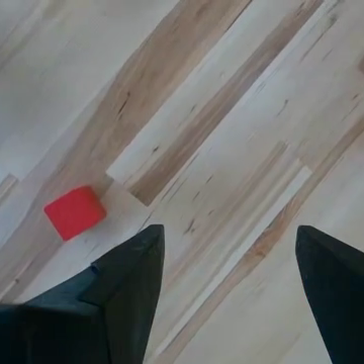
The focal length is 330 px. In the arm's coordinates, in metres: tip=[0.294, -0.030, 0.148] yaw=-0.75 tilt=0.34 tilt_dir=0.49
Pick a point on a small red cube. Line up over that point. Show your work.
Small red cube: pixel (74, 211)
Where the gripper would land: (197, 202)
Offset right in the picture ≈ -0.089 m
Offset up in the picture ≈ -0.003 m
Picture right, in the arm's axes = (cos(yaw), sin(yaw)) = (cos(-0.75), sin(-0.75)) = (0.732, -0.682)
Picture up, in the arm's axes = (-sin(yaw), cos(yaw)) = (0.682, 0.732)
Move = offset right * picture right + offset up * picture up = -0.089 * (0.732, -0.682) + (-0.003) * (0.682, 0.732) = (-0.067, 0.059) m
Goal = tip + move = (0.294, -0.030) + (-0.067, 0.059) = (0.227, 0.029) m
Length of the move = sqrt((-0.067)^2 + 0.059^2) = 0.089 m
Lined up before the move (within 0.02 m)? 0.089 >= 0.02, so no
